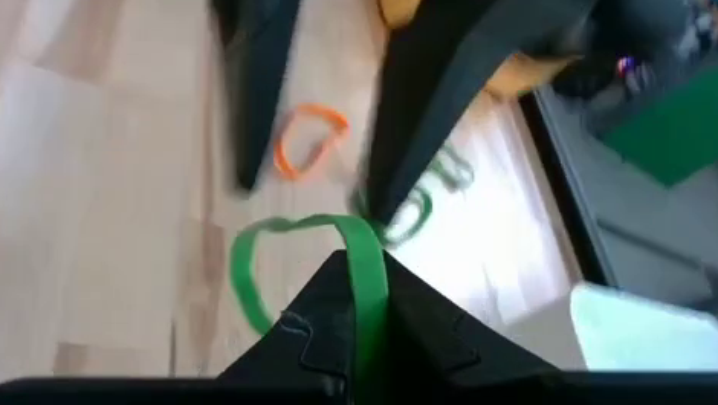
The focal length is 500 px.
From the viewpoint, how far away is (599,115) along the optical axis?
10.452ft

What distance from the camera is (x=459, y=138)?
1.426ft

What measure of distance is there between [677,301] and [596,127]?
3.581ft

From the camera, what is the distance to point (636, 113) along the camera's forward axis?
9.770 feet

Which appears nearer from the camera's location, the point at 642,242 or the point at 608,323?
the point at 608,323

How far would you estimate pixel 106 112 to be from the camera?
235 mm

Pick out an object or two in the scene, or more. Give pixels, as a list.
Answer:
- orange band [309,138]

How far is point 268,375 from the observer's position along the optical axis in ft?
0.19

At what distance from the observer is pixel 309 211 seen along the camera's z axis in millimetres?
289

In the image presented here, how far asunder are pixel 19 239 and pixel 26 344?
0.137 feet

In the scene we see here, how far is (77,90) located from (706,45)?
3.41m

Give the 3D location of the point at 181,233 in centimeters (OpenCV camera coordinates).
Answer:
(-8.5, 1.5, 23.2)

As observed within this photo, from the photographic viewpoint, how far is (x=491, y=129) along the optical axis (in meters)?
0.48

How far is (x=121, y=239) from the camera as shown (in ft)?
0.70

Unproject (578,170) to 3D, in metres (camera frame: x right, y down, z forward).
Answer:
(1.165, -0.173, 2.739)

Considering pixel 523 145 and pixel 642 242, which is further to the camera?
pixel 642 242

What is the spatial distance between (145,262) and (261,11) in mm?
146

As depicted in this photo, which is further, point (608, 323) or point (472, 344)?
point (608, 323)
